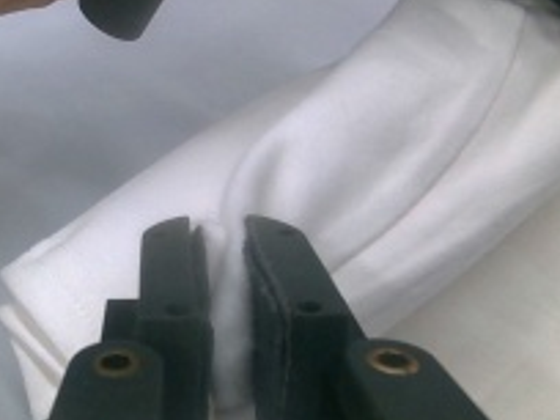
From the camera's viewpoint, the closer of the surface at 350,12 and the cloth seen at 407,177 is the cloth seen at 407,177.
